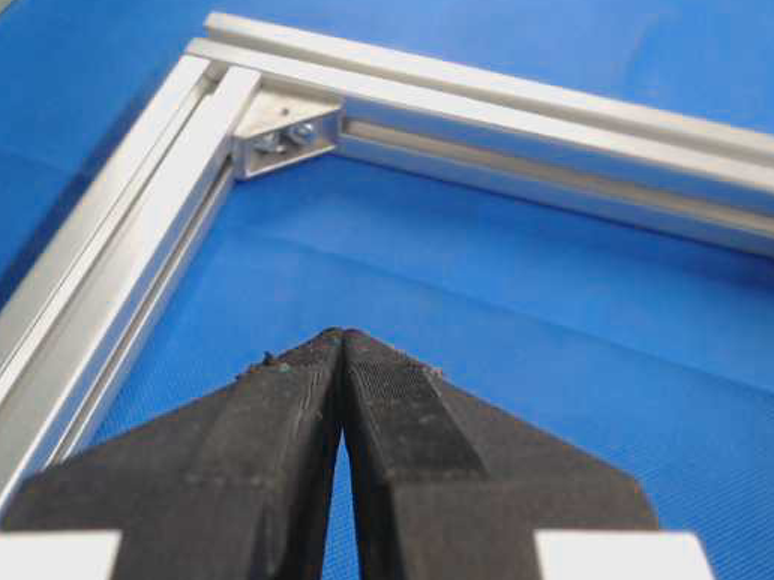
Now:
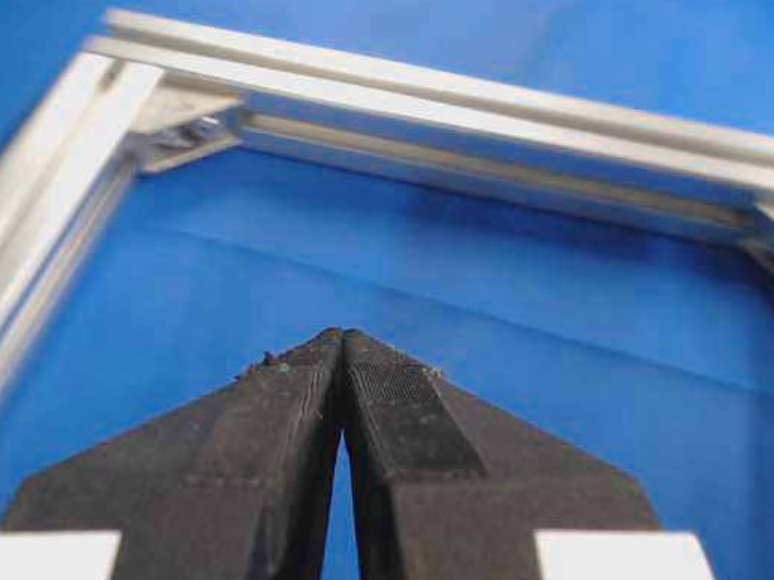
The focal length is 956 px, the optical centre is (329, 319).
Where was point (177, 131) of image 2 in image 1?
[275, 136]
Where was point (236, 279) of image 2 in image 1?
[332, 286]
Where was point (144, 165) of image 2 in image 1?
[244, 171]
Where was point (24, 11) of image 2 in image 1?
[119, 10]
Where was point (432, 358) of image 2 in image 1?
[527, 372]
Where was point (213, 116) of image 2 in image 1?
[309, 121]
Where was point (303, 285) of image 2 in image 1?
[399, 294]
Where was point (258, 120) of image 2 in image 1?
[355, 127]
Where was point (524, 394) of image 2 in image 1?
[619, 411]
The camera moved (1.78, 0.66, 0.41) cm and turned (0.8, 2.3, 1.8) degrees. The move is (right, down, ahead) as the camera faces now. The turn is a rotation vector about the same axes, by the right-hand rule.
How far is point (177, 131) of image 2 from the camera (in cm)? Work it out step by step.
In image 1: (275, 136)
Lens distortion: small
With the camera's turn undone = (275, 136) rotated by (-0.8, -2.3, -1.8) degrees = (231, 152)
Disparity in x = 231 - 177 = 54 px
Pixels from centre = 231 - 329 = -98 px
Depth = (focal length * move right - pixels from centre * move ahead) / disparity = (956 * 1.78 - (-98) * 0.41) / 54 = (1701.68 - (-40.18)) / 54 = 1741.86 / 54 = 32.3 cm
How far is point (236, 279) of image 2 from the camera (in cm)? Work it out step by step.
In image 1: (332, 286)
Lens distortion: small
With the camera's turn undone = (332, 286) rotated by (-0.8, -2.3, -1.8) degrees = (293, 300)
Disparity in x = 293 - 236 = 57 px
Pixels from centre = 293 - 329 = -36 px
Depth = (focal length * move right - pixels from centre * move ahead) / disparity = (956 * 1.78 - (-36) * 0.41) / 57 = (1701.68 - (-14.76)) / 57 = 1716.44 / 57 = 30.1 cm
